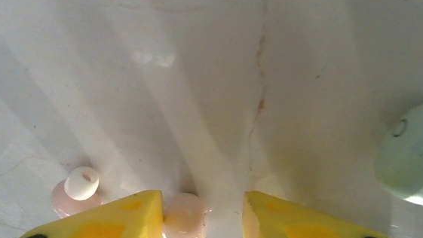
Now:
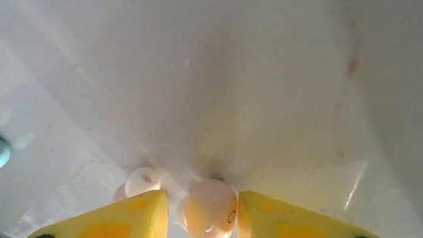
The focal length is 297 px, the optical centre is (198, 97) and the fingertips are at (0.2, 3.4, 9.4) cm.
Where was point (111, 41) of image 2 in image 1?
[66, 53]
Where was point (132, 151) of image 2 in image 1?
[74, 151]
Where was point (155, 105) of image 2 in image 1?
[102, 113]
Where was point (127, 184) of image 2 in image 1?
[67, 181]
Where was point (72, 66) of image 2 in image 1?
[22, 69]
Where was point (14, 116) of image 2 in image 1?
out of view
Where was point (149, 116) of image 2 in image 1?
[95, 122]
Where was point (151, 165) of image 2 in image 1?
[91, 165]
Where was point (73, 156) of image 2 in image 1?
[11, 150]
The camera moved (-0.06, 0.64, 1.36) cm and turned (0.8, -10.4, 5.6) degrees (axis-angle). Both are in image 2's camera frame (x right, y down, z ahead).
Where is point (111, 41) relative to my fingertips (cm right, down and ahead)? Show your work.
Match in image 1: (66, 53)
Lens distortion: small
Without the rotation = (66, 53) rotated by (-0.8, 10.4, -5.6) degrees = (123, 70)
Shift in y = 70 − 41 = 29 px
Pixels from centre = 70 − 97 = -27 px
Depth = (focal length × move down − pixels from centre × move ahead) ÷ shift = (297 × 0.64 − (-27) × 1.36) ÷ 29 = (190.08 − (-36.72)) ÷ 29 = 226.8 ÷ 29 = 7.8 cm
Right of the camera = (x − centre x) × depth ÷ focal length = (111 − 198) × 7.8 ÷ 297 = -2.3 cm
Down from the camera = (y − centre y) × depth ÷ focal length = (41 − 97) × 7.8 ÷ 297 = -1.5 cm
Offset = (right, down, depth) − fingertips = (-2.3, -1.5, 7.8) − (0.2, 3.4, 9.4) = (-2.5, -4.9, -1.6) cm
Is that point where the fingertips would close? no
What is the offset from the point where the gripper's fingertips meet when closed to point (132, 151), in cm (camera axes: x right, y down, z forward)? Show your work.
Match in image 1: (74, 151)
Lens distortion: small
Without the rotation = (74, 151) rotated by (-0.8, 10.4, -5.6) degrees = (139, 161)
Shift in y = 161 − 151 = 10 px
Pixels from centre = 161 − 97 = 64 px
Depth = (focal length × move down − pixels from centre × move ahead) ÷ shift = (297 × 0.64 − 64 × 1.36) ÷ 10 = (190.08 − 87.04) ÷ 10 = 103.04 ÷ 10 = 10.3 cm
Right of the camera = (x − centre x) × depth ÷ focal length = (132 − 198) × 10.3 ÷ 297 = -2.3 cm
Down from the camera = (y − centre y) × depth ÷ focal length = (151 − 97) × 10.3 ÷ 297 = 1.9 cm
Offset = (right, down, depth) − fingertips = (-2.3, 1.9, 10.3) − (0.2, 3.4, 9.4) = (-2.5, -1.5, 0.9) cm
Is that point where the fingertips would close? maybe
